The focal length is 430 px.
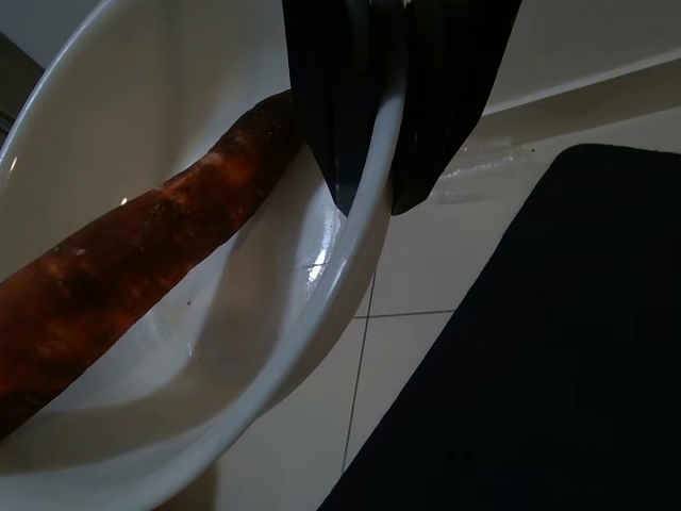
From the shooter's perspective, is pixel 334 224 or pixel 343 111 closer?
pixel 343 111

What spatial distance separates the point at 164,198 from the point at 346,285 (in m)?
0.062

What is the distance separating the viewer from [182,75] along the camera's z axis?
15.0 centimetres

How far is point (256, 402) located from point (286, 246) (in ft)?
0.212

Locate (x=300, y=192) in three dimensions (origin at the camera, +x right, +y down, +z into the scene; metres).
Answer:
(-0.012, -0.017, 0.126)

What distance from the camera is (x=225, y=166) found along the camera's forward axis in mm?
113

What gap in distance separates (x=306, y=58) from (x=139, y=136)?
0.116 metres

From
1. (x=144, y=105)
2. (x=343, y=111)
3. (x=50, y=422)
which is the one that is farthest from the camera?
(x=144, y=105)

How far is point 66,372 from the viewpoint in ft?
0.308

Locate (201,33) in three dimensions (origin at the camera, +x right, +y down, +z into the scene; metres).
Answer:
(-0.046, -0.071, 0.141)

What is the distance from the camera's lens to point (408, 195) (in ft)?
0.254

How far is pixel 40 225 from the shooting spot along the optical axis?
150mm

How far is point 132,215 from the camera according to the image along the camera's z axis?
0.103 metres

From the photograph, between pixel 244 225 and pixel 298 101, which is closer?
pixel 298 101

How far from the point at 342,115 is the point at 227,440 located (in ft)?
0.179

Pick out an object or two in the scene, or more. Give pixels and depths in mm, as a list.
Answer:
- long orange-brown carrot [129, 278]: 99 mm
- white bowl [161, 161]: 160 mm

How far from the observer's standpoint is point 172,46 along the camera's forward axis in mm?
145

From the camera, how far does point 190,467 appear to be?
69 mm
